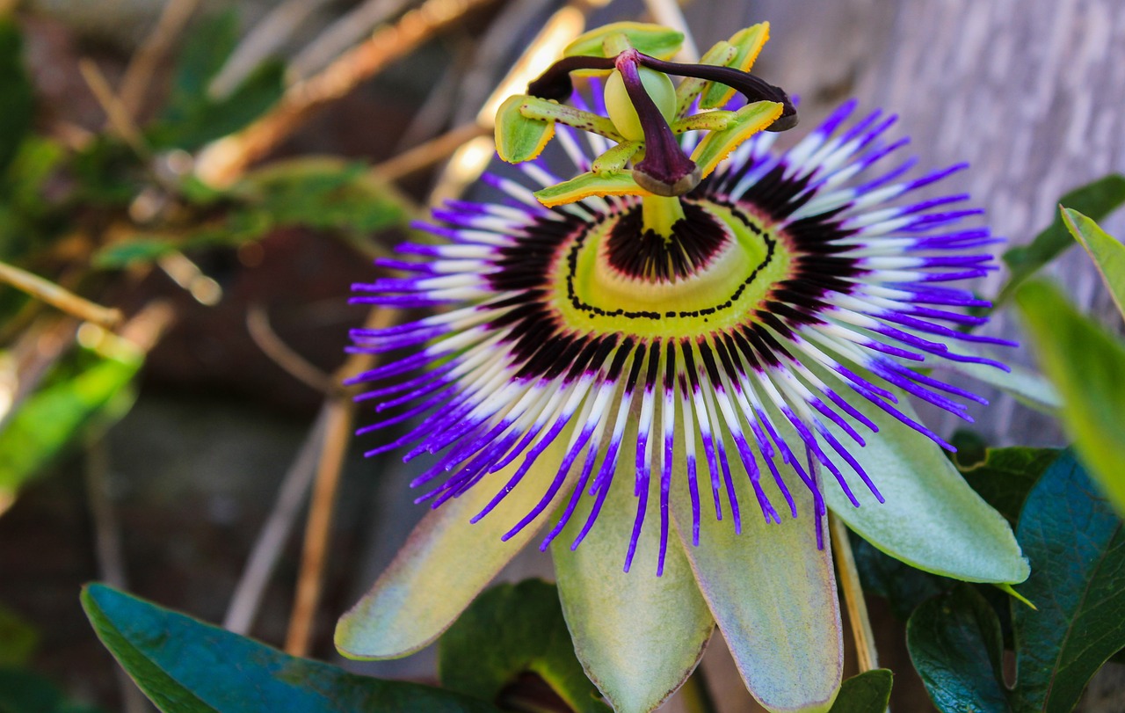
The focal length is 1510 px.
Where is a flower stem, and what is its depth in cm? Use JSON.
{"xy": [852, 595], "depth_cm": 12.7}
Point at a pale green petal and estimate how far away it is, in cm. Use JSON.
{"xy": [630, 605], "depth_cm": 12.1}
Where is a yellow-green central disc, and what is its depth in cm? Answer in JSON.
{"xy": [678, 294], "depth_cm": 13.9}
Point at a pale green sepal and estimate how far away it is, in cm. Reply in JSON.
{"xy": [446, 563], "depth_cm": 12.7}
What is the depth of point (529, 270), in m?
0.150
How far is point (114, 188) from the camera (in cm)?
20.7
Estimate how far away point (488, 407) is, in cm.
13.3
